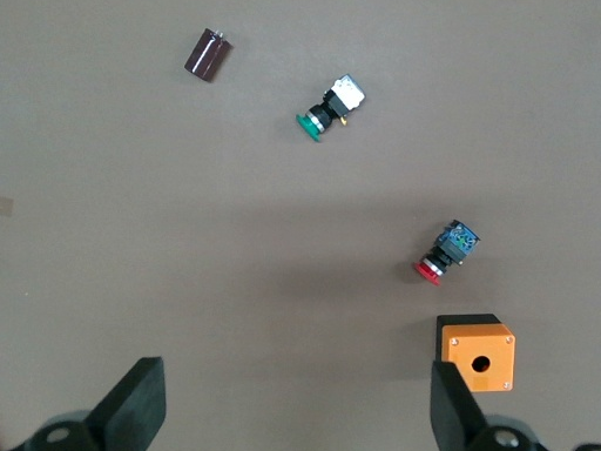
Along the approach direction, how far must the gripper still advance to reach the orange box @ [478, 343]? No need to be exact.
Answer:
34 cm
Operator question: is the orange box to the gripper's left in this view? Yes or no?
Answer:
no
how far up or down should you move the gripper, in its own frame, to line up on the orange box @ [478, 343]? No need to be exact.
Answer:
down by 14 cm
